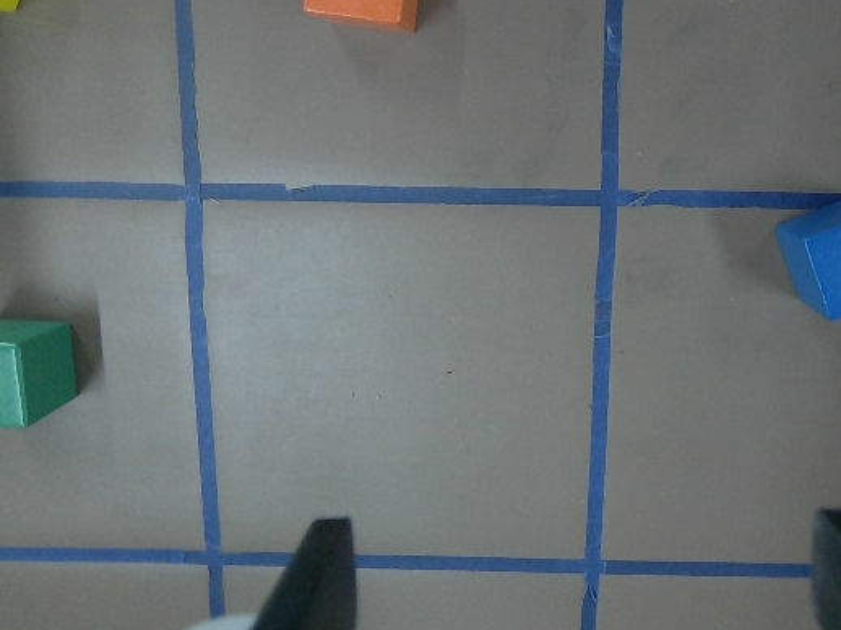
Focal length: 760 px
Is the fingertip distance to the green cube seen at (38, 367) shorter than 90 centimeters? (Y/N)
Y
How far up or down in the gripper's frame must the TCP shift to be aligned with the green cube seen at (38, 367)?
down by 3.5 centimeters
